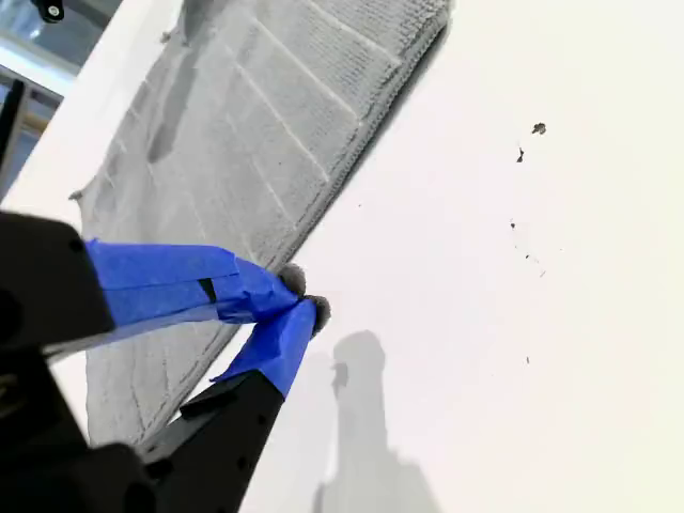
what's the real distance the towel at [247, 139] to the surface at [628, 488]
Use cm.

21.8 cm

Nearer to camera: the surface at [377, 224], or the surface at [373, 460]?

the surface at [373, 460]

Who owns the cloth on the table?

Can't tell from the photo.

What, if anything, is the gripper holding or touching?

The gripper's closed fingertips are at the edge of a grey cloth, but it isn't clear whether they are gripping it.

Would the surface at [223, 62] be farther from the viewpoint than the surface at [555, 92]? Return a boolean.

true

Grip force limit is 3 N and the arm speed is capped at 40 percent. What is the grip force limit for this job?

3 N

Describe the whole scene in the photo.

A black gripper with blue-covered fingers reaches over a white surface where a grey cloth with pale stripes is lying. The surface has a few small dark marks, and the gripper casts a shadow on it.

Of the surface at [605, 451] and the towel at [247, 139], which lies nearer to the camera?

the surface at [605, 451]

